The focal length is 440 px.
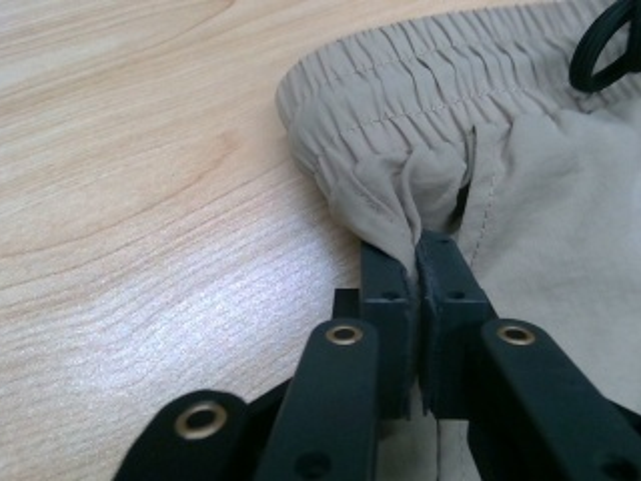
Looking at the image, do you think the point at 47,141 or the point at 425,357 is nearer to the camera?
the point at 425,357

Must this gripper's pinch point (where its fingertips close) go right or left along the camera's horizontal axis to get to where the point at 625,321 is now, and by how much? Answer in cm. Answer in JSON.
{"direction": "right", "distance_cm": 5.2}

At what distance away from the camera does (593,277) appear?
10.1cm

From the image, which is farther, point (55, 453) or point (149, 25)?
point (149, 25)

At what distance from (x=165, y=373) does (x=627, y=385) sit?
0.353 ft

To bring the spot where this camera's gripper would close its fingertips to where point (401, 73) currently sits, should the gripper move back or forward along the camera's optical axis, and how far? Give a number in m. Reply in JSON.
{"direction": "forward", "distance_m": 0.021}

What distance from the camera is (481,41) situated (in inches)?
5.74

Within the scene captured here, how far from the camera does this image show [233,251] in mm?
123

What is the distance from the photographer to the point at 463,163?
117 millimetres

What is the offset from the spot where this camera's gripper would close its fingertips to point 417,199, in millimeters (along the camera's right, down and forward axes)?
(6, -18, 1)

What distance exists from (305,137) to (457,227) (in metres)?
0.048

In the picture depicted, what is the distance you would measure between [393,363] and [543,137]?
89mm

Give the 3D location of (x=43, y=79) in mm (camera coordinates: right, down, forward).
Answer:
(-93, -54, 154)

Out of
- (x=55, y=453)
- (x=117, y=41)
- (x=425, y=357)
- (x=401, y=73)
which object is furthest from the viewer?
(x=117, y=41)

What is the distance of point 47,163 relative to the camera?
0.455ft

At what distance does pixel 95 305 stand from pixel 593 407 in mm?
114

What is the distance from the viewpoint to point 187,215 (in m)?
0.129

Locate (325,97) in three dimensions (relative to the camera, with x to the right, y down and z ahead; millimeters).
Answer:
(2, -40, 122)

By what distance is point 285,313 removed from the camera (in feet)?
0.376

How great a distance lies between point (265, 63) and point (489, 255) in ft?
0.338

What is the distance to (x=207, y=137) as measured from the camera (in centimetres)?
14.1

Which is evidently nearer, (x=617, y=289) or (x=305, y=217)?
(x=617, y=289)

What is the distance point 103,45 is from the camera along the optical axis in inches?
6.32

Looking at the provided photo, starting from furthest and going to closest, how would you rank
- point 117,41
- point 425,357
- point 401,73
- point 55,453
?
point 117,41, point 401,73, point 55,453, point 425,357

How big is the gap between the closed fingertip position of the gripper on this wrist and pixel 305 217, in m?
0.031

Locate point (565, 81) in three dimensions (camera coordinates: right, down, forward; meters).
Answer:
(0.086, -0.056, 0.145)

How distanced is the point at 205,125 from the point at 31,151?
52mm
